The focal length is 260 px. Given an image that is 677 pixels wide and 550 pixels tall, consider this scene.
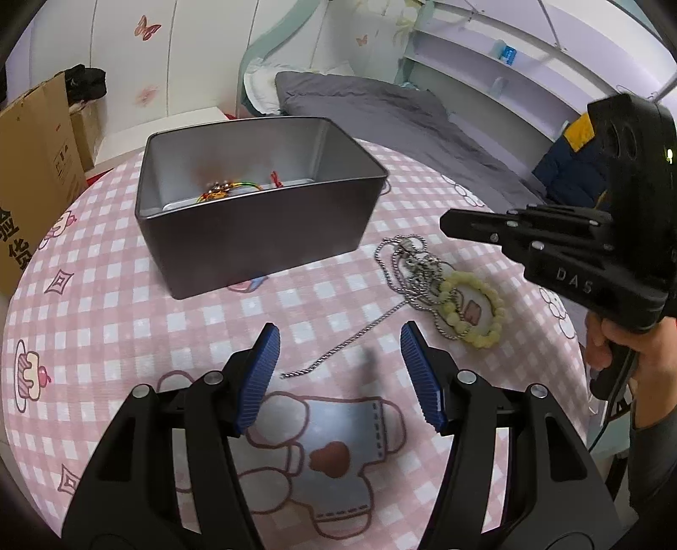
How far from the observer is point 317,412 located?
0.389ft

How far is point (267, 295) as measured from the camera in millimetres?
156

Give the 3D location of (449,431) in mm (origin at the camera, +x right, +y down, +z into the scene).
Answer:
(33, 52, 62)

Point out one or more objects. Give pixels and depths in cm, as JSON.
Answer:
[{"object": "pink checked tablecloth", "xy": [127, 305], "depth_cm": 12.2}]

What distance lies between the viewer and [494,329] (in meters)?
0.18

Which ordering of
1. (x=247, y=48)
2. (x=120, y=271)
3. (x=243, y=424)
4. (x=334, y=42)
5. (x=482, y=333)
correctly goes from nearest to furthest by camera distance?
1. (x=243, y=424)
2. (x=120, y=271)
3. (x=482, y=333)
4. (x=247, y=48)
5. (x=334, y=42)

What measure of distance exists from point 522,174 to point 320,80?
3.940 feet

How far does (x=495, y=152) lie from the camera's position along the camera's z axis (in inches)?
50.58

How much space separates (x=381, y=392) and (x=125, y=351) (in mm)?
150

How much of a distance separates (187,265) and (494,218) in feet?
0.57

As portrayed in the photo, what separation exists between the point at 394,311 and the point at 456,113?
5.726ft

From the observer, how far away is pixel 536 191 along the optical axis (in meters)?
1.05

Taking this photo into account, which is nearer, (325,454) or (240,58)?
(325,454)

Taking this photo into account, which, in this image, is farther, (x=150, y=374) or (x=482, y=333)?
(x=482, y=333)

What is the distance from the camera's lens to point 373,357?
0.15m

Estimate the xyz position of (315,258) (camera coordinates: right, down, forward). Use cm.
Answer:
(-1.7, -0.2, 17.9)

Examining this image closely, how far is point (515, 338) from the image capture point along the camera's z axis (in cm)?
17.9

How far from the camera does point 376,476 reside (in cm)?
10.0
